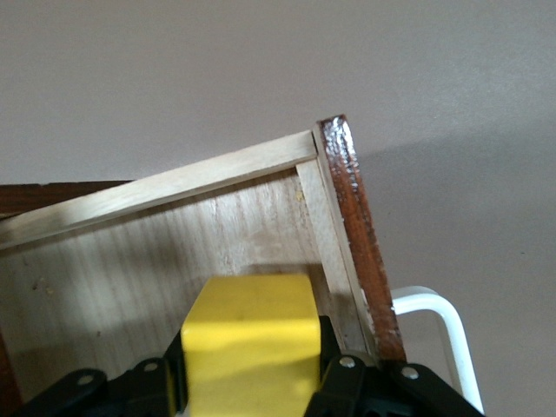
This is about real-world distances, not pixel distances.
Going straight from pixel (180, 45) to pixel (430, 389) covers 305 mm.
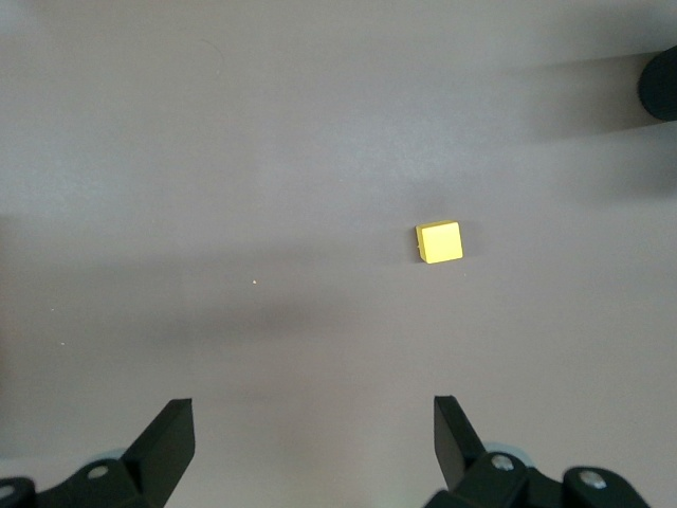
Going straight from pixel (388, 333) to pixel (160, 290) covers 350 mm.
